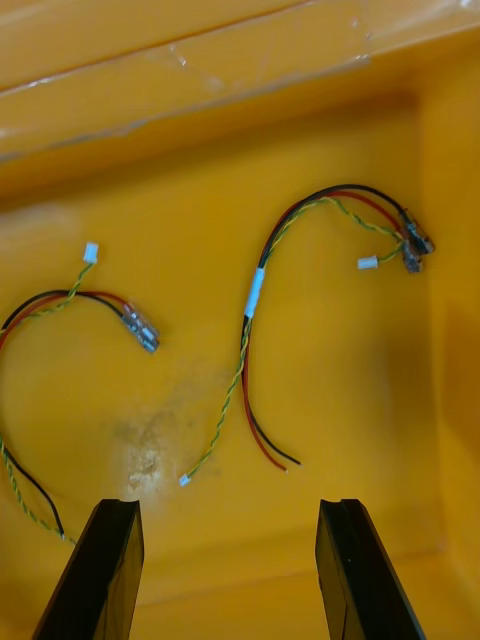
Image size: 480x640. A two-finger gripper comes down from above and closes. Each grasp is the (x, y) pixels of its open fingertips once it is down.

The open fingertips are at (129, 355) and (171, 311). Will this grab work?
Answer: Yes

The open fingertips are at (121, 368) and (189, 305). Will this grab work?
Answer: Yes

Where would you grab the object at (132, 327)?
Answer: [[120, 354], [175, 307]]

